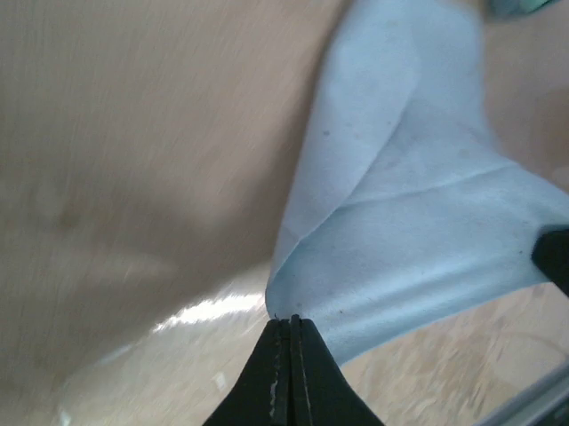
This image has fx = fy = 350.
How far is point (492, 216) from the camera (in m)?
0.134
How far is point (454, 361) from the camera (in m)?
0.210
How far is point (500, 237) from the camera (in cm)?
13.3
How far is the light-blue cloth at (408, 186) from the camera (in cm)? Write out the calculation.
Actual span ≈ 9.7 cm
Opposite edges: (300, 158), (550, 224)
Span in pixels = √((550 - 300)² + (224 - 158)²) = 259 px
Depth = focal length × actual span / span in pixels = 350 × 9.7 / 259 = 13.1 cm
